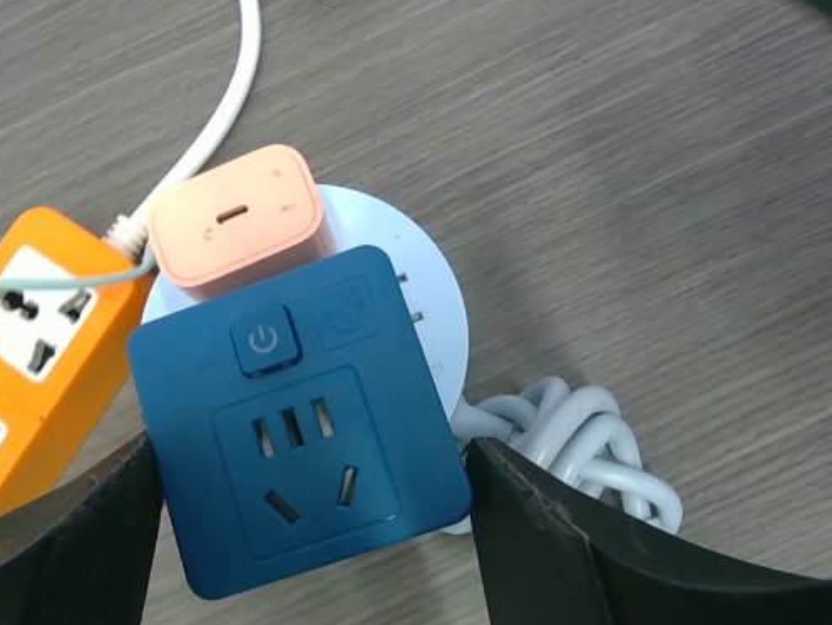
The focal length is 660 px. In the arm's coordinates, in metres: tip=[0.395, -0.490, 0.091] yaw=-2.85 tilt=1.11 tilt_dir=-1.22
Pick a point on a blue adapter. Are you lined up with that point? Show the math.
Blue adapter: pixel (297, 423)
Where the gripper would land if it went straight down: (323, 449)
Gap right in the image ≈ -0.002 m
Gap up in the image ≈ 0.003 m
Image right, in the arm's axes = (cos(yaw), sin(yaw)) = (cos(-2.85), sin(-2.85)) = (-0.958, -0.287)
Image up, in the arm's axes = (-sin(yaw), cos(yaw)) = (0.287, -0.958)
Move = gap right × image right + gap up × image up = -0.002 × (-0.958, -0.287) + 0.003 × (0.287, -0.958) = (0.003, -0.002) m
Target = tip + move = (0.395, -0.490) + (0.003, -0.002) = (0.398, -0.492) m
Length of the move = √(0.003² + (-0.002)²) = 0.004 m
Lined up (within 0.02 m)? 0.004 < 0.02, so yes
